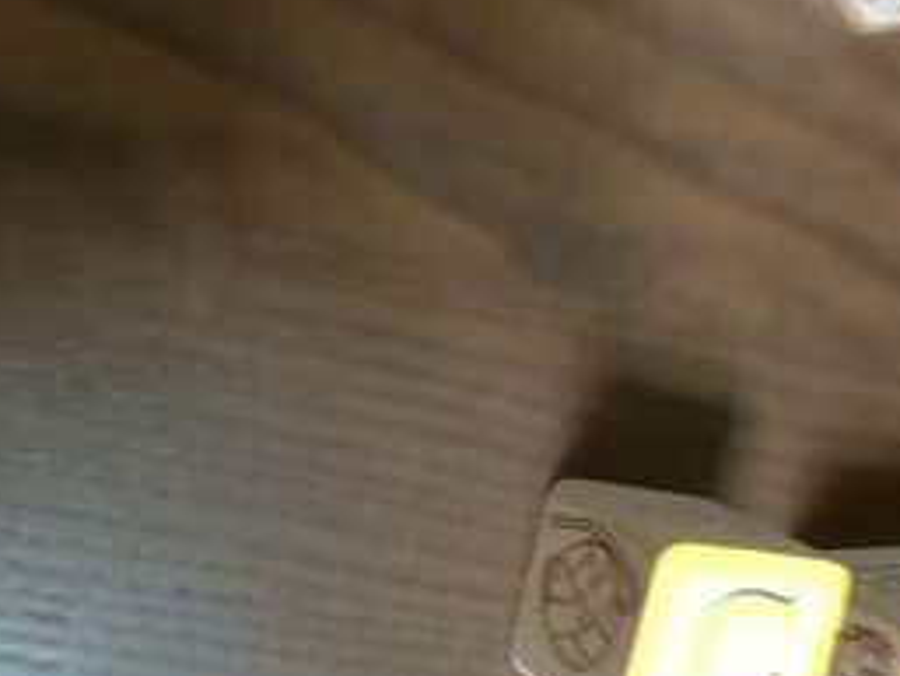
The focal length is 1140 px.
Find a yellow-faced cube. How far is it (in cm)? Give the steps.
Position in the image: (681, 600)
Edges: (522, 597), (825, 669)
Apparent size = √((825 - 522)² + (669 - 597)²) = 311 px
Actual size ≈ 4.1 cm
Distance = focal length × actual size / apparent size = 1140 × 4.1 / 311 = 15.0 cm
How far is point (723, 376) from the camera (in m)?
0.174
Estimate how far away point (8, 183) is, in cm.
14.0
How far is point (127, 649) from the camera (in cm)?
15.7
